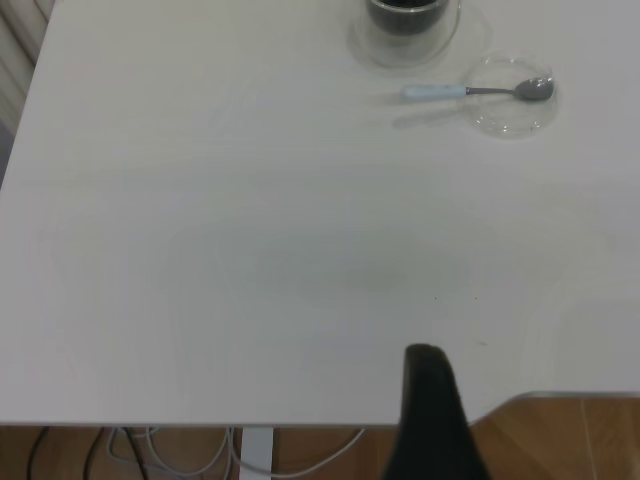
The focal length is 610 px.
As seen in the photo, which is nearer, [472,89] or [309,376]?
[309,376]

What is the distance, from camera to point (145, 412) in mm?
454

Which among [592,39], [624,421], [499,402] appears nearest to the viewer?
[499,402]

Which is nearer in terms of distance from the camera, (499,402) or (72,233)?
(499,402)

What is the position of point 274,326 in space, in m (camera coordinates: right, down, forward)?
(-0.041, 0.062, 0.478)

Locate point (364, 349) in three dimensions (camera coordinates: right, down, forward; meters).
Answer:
(0.029, 0.078, 0.466)

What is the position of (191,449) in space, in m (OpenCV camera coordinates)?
(-0.249, 0.373, 1.135)

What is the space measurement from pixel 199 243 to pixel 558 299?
291 mm

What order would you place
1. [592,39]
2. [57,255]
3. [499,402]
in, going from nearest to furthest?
[499,402], [57,255], [592,39]

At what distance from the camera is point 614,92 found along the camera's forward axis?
1.826 feet

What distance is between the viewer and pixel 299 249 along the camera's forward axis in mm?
506

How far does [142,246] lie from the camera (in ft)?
1.69

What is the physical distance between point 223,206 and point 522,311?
0.852ft

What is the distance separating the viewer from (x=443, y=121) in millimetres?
554

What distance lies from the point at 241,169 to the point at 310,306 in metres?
0.14

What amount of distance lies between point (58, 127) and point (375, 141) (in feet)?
0.96

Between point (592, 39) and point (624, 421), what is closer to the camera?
point (592, 39)

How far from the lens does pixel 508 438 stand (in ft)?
3.79

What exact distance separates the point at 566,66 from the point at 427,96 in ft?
0.44

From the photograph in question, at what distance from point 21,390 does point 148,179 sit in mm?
199

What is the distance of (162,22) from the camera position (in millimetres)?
622

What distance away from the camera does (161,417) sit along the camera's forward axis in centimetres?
45.2

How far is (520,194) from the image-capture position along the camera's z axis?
518mm
